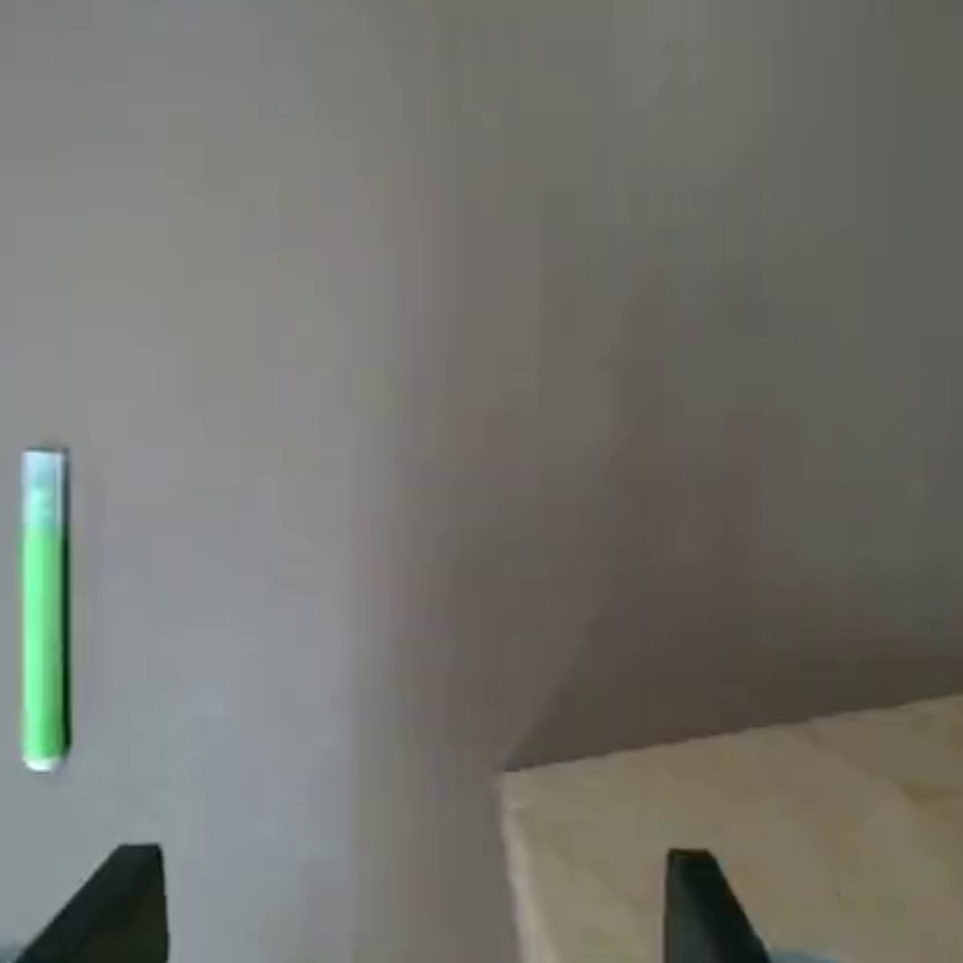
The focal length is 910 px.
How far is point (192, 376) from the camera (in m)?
0.360
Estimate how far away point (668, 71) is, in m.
0.358
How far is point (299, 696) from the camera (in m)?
0.374
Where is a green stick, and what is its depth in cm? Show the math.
Pixel: (45, 609)
Opposite edges: (44, 451), (44, 770)
Apparent size = 770 - 451 = 319 px
Physical size ~ 13.1 cm
Depth = focal length * physical size / apparent size = 910 * 13.1 / 319 = 37.4 cm
